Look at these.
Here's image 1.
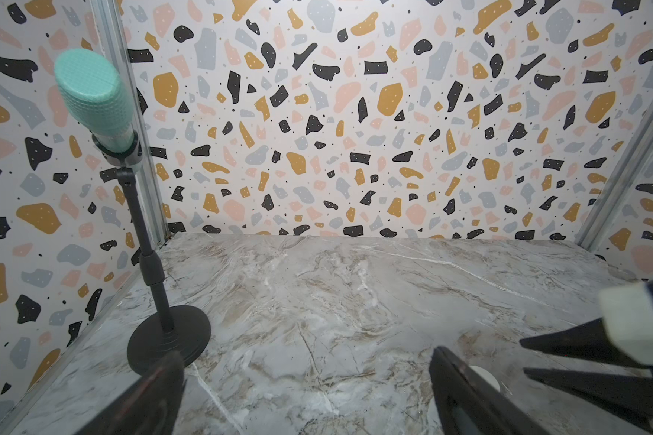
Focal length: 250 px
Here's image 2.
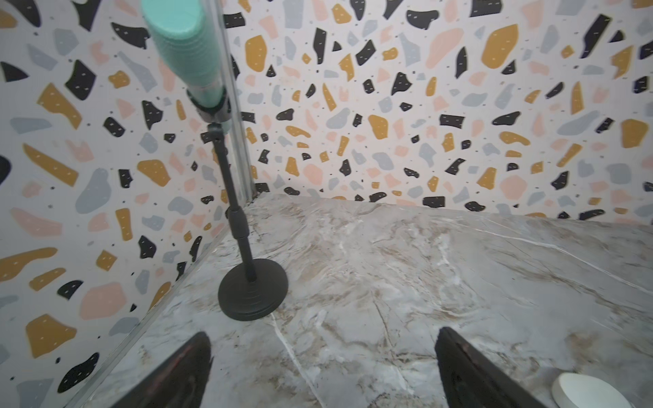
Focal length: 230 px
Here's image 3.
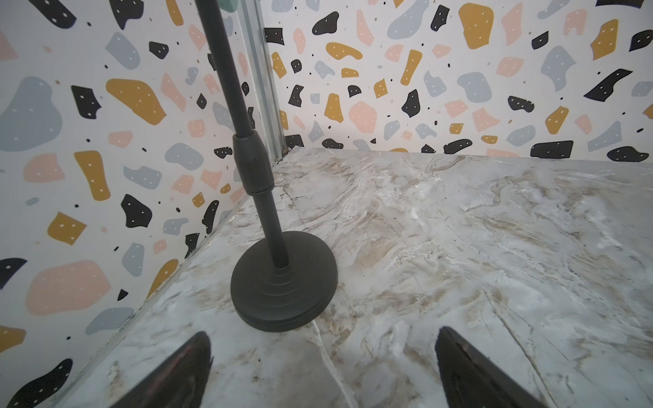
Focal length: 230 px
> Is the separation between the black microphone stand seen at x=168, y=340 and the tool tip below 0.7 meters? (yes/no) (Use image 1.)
Yes
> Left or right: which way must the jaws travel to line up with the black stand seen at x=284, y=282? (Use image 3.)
left
